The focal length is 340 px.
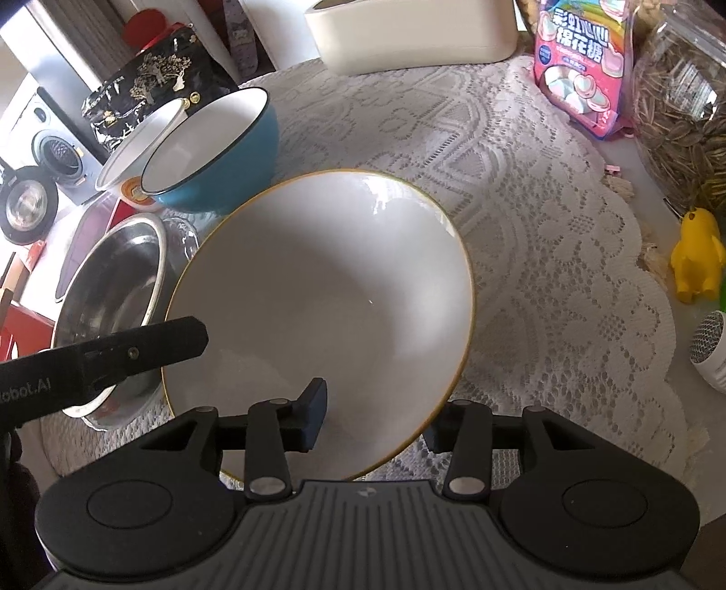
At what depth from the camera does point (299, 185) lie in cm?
15.3

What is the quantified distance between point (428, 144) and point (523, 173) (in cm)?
8.5

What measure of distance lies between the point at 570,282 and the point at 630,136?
18.5cm

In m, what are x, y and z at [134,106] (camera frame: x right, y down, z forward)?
(-0.335, -0.287, 0.332)

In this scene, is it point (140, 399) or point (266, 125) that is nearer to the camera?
point (140, 399)

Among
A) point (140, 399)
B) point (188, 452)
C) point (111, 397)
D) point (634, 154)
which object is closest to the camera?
point (188, 452)

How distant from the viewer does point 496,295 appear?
18.8 cm

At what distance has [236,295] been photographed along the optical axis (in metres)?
0.162

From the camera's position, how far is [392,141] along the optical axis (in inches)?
10.68

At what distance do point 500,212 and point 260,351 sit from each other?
175 mm

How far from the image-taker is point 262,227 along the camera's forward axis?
15.7 centimetres

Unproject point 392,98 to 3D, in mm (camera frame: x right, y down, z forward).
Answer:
(26, -218, 305)

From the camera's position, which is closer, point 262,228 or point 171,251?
point 262,228

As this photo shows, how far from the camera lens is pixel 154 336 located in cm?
12.1

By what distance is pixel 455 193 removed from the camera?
22.7cm

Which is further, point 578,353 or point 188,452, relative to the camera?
point 578,353

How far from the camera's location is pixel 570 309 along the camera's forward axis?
0.169 m

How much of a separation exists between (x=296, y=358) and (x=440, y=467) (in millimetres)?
93

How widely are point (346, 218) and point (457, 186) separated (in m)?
0.119

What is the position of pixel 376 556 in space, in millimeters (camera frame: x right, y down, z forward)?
(1, 37, 40)

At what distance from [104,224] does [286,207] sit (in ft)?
1.439

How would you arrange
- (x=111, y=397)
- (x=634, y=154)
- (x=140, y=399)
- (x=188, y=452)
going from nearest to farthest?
(x=188, y=452)
(x=111, y=397)
(x=140, y=399)
(x=634, y=154)

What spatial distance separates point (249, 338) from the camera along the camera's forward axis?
0.166 meters
